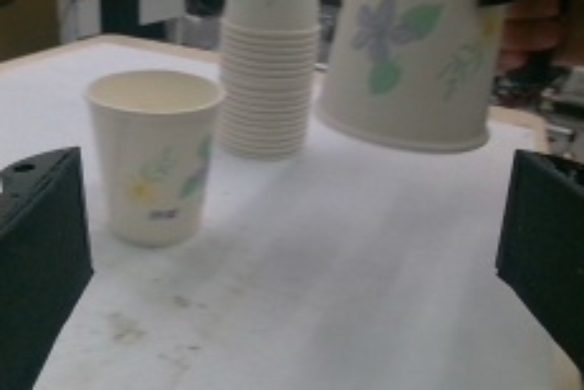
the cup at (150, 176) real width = 5.7cm.
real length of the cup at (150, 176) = 9.9cm.
